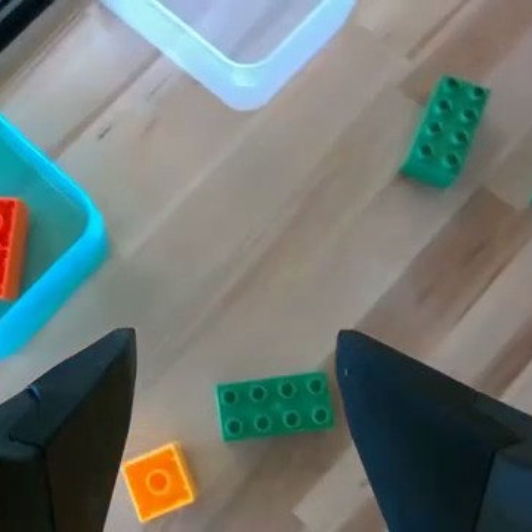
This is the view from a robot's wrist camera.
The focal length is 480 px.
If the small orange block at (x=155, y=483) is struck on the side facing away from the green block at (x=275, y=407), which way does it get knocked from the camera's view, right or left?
right
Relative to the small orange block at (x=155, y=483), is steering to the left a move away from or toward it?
toward
